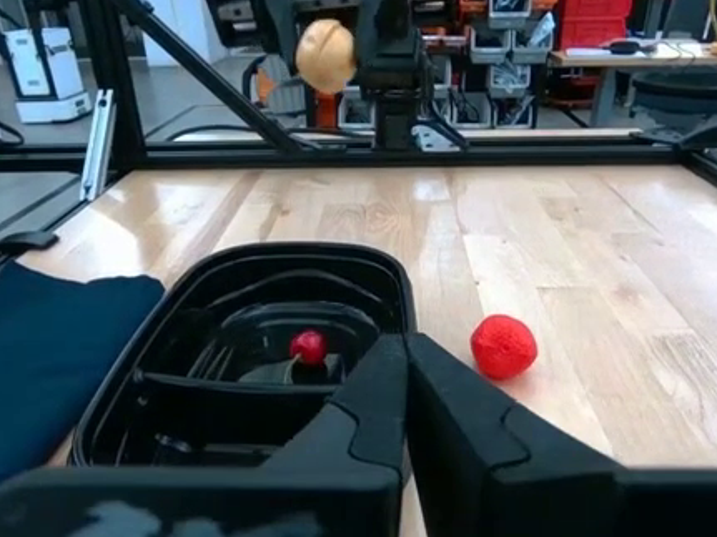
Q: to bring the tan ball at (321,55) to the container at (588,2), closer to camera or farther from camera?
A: Farther
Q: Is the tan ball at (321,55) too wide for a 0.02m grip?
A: Yes
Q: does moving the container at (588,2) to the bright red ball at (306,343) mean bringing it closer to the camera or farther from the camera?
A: Closer
